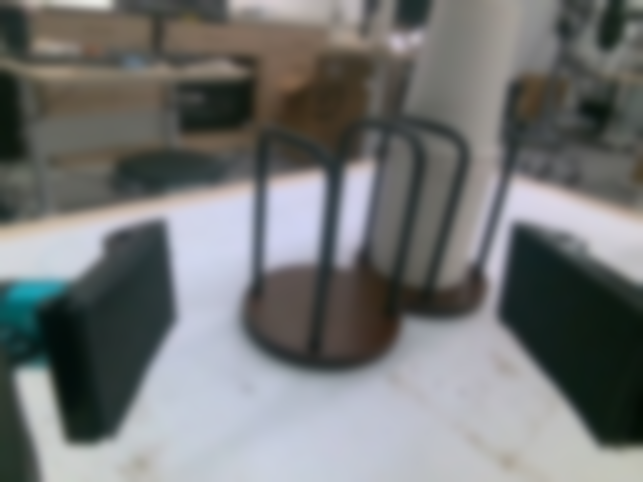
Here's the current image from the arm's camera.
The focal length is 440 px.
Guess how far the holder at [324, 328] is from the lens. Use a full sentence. The z-distance from the camera to the holder at [324, 328] is 274 millimetres.
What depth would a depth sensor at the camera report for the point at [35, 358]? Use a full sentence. The range from the camera to the point at [35, 358] is 73 millimetres.
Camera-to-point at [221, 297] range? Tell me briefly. The depth of the point at [221, 297] is 310 millimetres.
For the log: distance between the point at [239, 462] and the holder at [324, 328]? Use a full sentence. The holder at [324, 328] lies at a distance from the point at [239, 462] of about 99 millimetres.
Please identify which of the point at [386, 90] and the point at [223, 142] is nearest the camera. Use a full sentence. In the comparison between the point at [386, 90] and the point at [223, 142], the closer to the camera is the point at [386, 90].
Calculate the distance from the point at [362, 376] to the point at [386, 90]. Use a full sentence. The distance from the point at [362, 376] to the point at [386, 90] is 2327 millimetres.
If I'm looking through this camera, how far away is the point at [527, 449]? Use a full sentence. From where the picture was taken, the point at [527, 449] is about 223 millimetres away.
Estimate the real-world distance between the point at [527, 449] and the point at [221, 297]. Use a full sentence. Measured point to point, the point at [527, 449] and the point at [221, 297] are 205 millimetres apart.
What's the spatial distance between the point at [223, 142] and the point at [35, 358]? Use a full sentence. The segment joining the point at [223, 142] and the point at [35, 358] has a length of 2914 millimetres.
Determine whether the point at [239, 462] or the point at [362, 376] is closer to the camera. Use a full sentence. Between the point at [362, 376] and the point at [239, 462], the nearer to the camera turns out to be the point at [239, 462].
